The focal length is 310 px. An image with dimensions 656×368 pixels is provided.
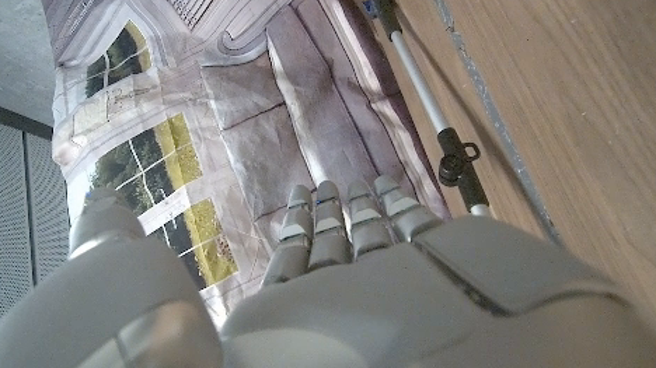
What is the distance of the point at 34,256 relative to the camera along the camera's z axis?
1.194 meters

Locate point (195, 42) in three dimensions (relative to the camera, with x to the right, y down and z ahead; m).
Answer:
(-0.330, -0.322, 0.745)

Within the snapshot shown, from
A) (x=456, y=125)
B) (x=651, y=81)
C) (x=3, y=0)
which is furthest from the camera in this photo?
(x=3, y=0)

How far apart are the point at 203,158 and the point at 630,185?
587 mm

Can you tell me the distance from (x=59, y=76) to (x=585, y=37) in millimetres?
1073

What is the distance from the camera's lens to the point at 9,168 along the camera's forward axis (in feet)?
3.947

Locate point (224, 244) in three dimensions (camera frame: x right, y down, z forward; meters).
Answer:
(-0.200, 0.107, 0.578)

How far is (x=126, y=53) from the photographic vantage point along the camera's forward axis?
2.530ft

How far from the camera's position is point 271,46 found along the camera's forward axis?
70.4 cm

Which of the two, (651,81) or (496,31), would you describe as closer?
(651,81)

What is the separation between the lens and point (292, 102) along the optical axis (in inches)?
25.94

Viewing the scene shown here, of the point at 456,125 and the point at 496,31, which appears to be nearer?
the point at 496,31

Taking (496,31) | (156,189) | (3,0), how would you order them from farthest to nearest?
(3,0) → (156,189) → (496,31)

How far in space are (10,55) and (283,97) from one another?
4.026 ft

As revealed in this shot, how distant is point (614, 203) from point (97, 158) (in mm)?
792

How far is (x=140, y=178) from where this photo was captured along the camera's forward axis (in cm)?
61.2

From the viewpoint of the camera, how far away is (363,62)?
66.0cm

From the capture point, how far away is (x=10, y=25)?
0.979 m

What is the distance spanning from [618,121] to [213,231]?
1.799 feet

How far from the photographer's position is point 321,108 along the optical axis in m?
0.673

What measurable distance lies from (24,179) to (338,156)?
1.522 metres

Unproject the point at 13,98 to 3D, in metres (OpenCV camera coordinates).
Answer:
(-1.405, -0.353, 1.235)

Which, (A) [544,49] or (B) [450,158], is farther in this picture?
(B) [450,158]
